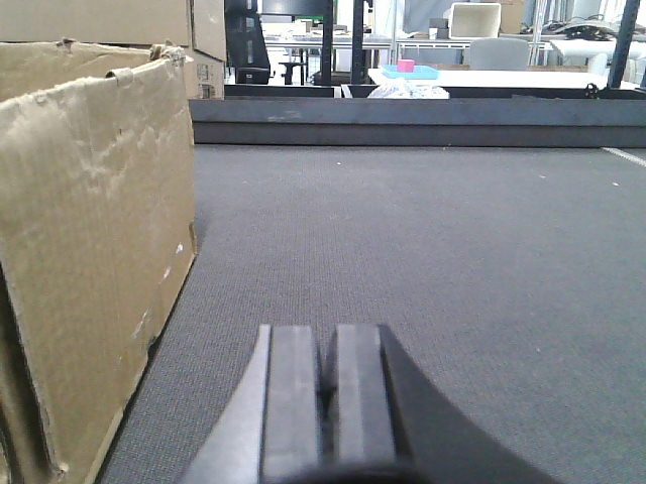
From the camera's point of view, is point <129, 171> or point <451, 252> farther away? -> Point <451, 252>
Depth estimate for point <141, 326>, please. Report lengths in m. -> 0.328 m
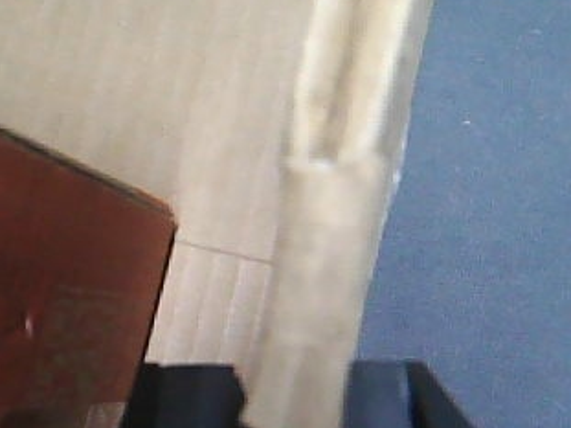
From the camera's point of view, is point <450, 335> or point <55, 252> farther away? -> Point <450, 335>
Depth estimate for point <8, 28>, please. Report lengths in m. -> 0.277 m
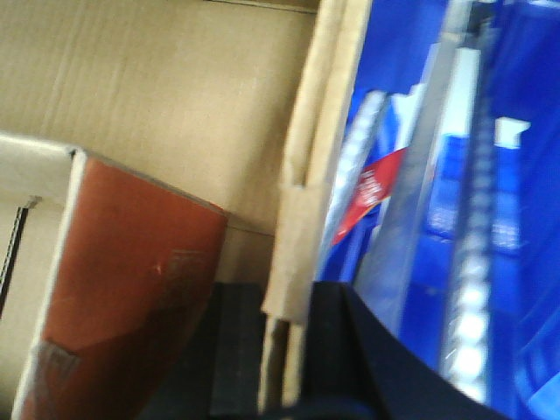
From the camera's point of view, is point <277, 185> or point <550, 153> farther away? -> Point <550, 153>
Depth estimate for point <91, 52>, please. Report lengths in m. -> 0.295 m
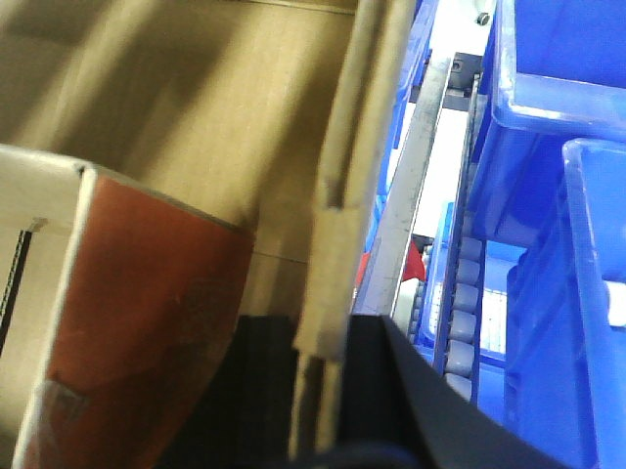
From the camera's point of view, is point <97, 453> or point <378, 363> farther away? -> Point <97, 453>
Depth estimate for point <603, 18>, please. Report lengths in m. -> 0.655 m
